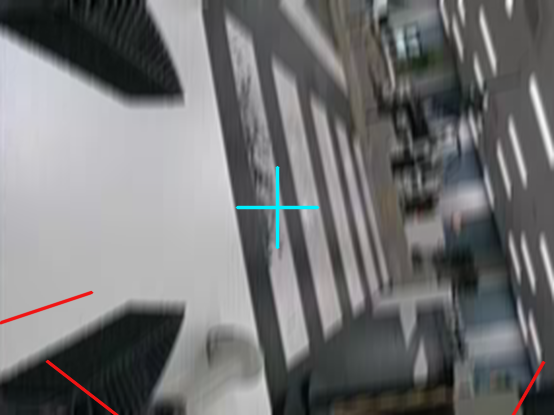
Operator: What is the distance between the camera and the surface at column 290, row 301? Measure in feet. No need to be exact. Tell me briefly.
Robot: Roughly 9 feet from the viewpoint.
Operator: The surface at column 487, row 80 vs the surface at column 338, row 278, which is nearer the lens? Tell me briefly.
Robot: The surface at column 338, row 278, it seems.
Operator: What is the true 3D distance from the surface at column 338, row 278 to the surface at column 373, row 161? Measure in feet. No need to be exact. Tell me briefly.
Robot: Around 13 feet, point to point.
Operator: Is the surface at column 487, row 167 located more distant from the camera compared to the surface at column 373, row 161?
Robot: Yep
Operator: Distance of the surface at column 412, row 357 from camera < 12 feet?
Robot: Nope
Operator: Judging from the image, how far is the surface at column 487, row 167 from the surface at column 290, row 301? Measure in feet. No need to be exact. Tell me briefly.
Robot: It comes to 40 feet.
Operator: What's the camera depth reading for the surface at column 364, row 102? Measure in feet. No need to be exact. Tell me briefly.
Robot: 23 feet from the camera.
